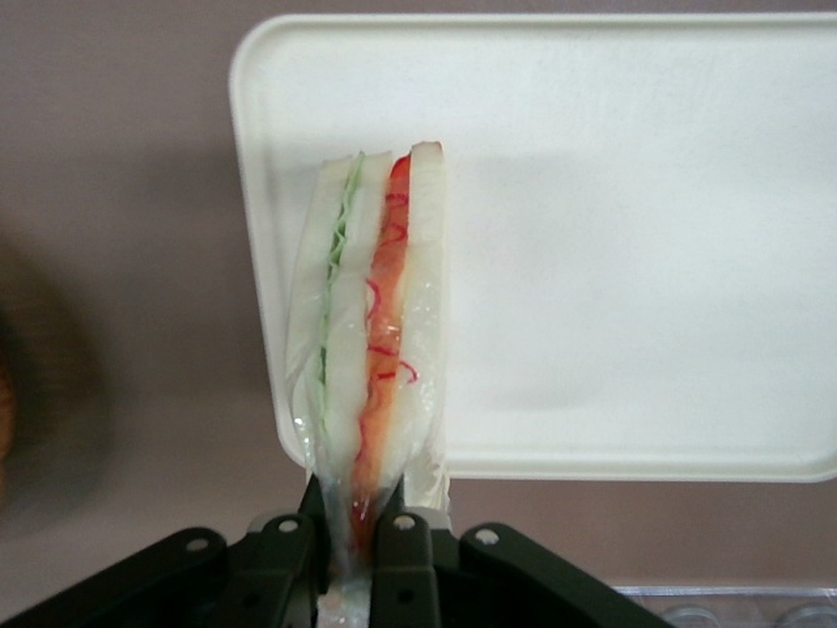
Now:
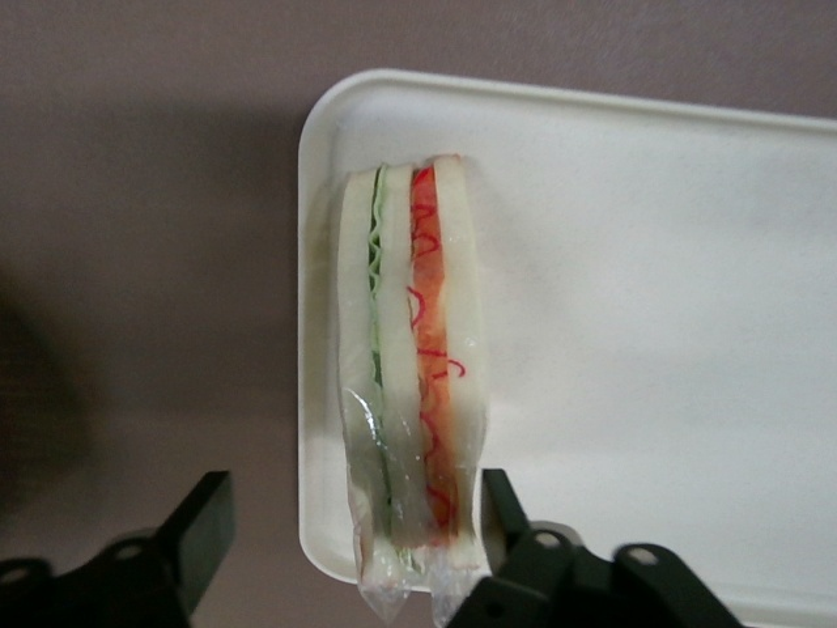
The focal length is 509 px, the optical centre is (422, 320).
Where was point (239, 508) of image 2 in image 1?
[232, 418]
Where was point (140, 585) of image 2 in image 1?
on the gripper
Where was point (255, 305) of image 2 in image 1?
[221, 233]
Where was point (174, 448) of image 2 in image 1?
[171, 368]
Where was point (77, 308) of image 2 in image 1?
[79, 251]
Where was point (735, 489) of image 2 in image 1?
[645, 356]
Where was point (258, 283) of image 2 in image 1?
[220, 213]
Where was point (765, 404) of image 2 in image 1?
[654, 275]
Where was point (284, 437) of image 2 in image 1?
[260, 348]
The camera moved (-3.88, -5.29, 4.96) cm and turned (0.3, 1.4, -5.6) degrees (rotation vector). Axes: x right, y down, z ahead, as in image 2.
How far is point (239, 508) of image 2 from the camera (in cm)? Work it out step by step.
Same point in image 1: (232, 418)
Lens distortion: small
Without the rotation = (232, 418) rotated by (-0.3, -1.4, 5.6) degrees = (209, 402)
Shift in y = 402 - 508 = -106 px
Pixels from centre = 402 - 320 = 82 px
Depth = (focal length * move down - pixels from centre * move ahead) / shift = (509 * (-5.29) - 82 * 4.96) / (-106) = (-2692.61 - 406.72) / (-106) = -3099.33 / (-106) = 29.2 cm
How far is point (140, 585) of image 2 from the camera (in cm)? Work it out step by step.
Same point in image 1: it moves with the camera, so can't triangulate
Estimated depth ~ 9.5 cm
